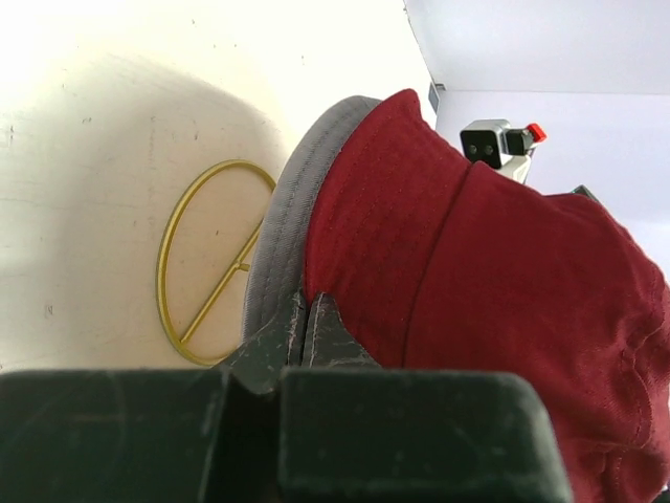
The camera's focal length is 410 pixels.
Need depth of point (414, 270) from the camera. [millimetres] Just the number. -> 153
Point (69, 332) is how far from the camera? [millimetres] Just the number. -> 187
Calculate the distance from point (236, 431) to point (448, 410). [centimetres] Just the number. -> 2.6
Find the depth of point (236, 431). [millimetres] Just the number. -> 46
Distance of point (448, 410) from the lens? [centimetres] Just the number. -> 3.2
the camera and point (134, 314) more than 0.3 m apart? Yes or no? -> no
